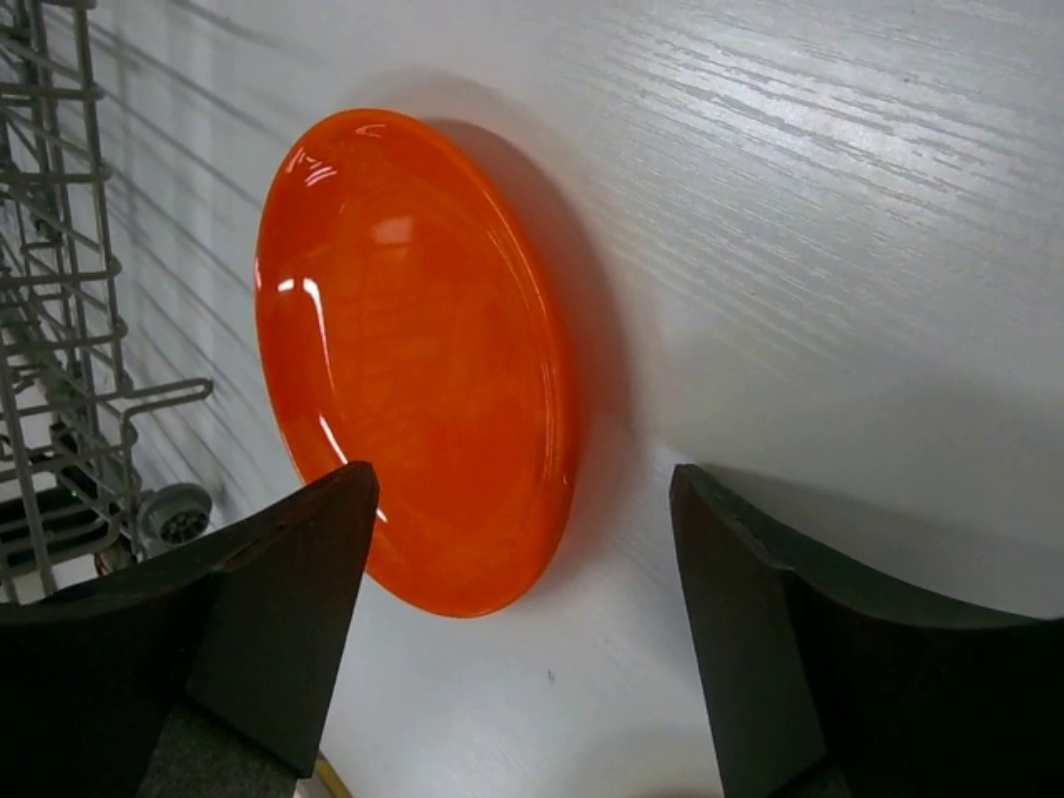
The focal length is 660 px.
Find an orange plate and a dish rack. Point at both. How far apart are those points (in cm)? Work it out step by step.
Orange plate: pixel (416, 348), depth ≈ 19.7 cm
Dish rack: pixel (54, 506), depth ≈ 51.6 cm
Difference in the image plane ≈ 37.0 cm
Depth difference = 51.6 - 19.7 = 31.9 cm
Distance = sqrt(difference in the image plane^2 + depth difference^2) = sqrt(37.0^2 + 31.9^2) = 48.9 cm
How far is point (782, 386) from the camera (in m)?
0.128
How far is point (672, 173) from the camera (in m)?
0.133
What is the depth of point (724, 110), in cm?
12.3
